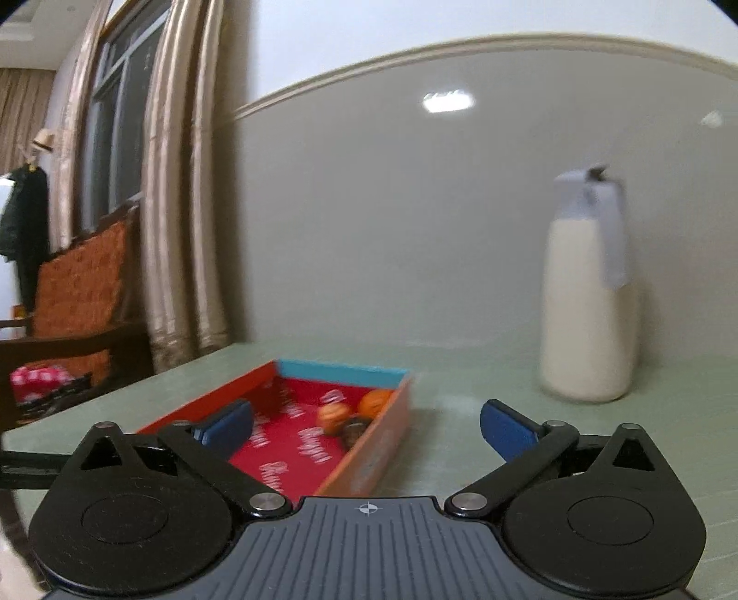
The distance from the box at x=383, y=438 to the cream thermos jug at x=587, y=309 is 0.253m.
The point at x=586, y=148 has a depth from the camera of 0.398m.
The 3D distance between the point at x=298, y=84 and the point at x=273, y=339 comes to 0.552m.
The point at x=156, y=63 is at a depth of 0.619m.
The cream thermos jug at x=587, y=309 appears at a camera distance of 0.317m.
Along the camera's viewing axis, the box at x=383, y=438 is 0.264m out.
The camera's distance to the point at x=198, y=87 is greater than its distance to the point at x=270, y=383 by 0.212m.
